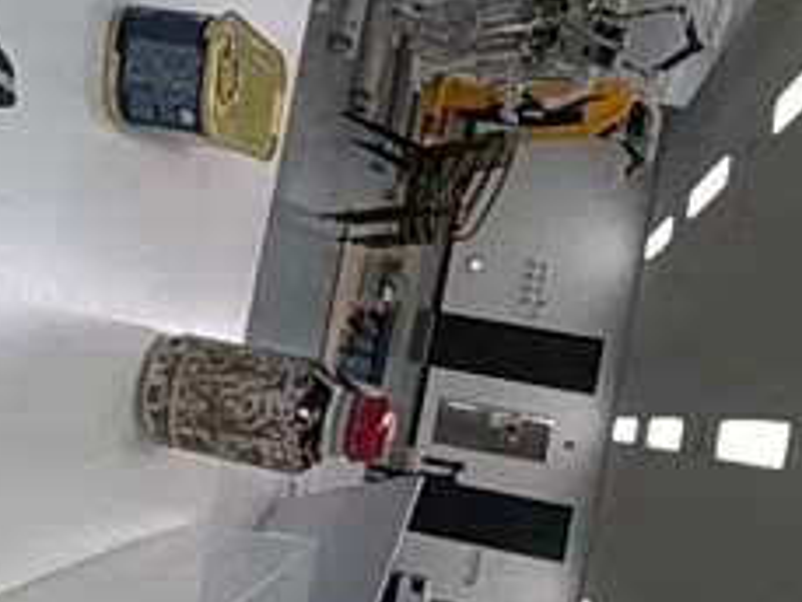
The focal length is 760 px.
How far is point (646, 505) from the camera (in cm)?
746.2
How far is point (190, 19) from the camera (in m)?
0.32
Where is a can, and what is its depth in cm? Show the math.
Position in the image: (201, 78)
Edge pixels: (193, 132), (203, 14)
Size in the image = √((203 - 193)² + (132 - 14)²) = 118 px
Real size ≈ 4.8 cm
Depth = focal length · real size / size in the image = 760 · 4.8 / 118 = 30.9 cm
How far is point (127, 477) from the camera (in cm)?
42.1
